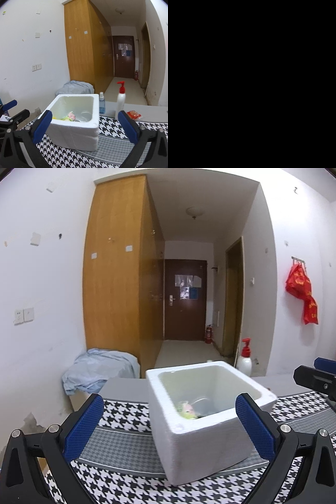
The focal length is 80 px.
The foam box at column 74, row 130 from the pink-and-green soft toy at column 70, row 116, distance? roughly 0.4 feet
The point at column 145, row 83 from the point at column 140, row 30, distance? roughly 6.2 feet
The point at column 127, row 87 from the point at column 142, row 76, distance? roughly 2.3 feet
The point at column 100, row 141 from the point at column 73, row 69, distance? roughly 5.1 feet
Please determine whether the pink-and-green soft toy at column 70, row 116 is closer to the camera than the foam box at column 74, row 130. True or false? false
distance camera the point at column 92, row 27 Around 4.0 feet.
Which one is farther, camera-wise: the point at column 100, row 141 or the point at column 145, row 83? The point at column 145, row 83 sits farther back.
